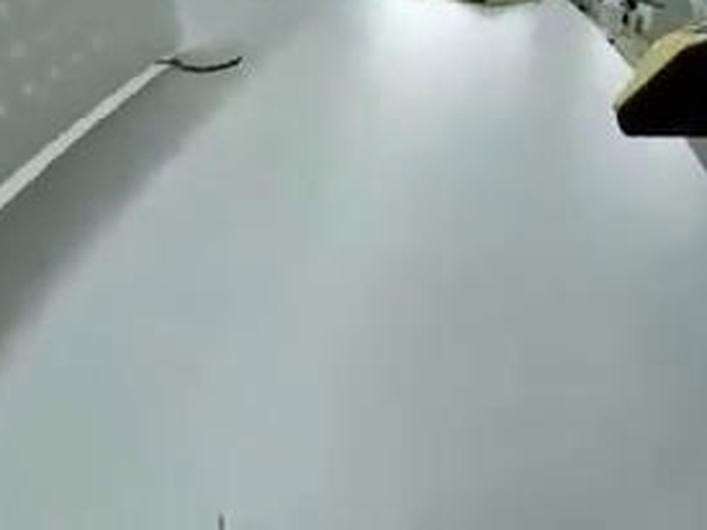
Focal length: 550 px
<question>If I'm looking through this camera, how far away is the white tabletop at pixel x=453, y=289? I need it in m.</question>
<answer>0.211 m</answer>
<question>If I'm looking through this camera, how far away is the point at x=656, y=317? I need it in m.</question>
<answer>0.213 m</answer>
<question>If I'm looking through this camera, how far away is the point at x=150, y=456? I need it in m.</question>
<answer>0.143 m</answer>
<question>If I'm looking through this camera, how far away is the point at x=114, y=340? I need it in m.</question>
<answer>0.178 m</answer>
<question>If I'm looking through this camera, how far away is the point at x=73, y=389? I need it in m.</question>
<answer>0.159 m</answer>
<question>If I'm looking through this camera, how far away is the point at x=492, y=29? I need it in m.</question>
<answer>0.551 m</answer>
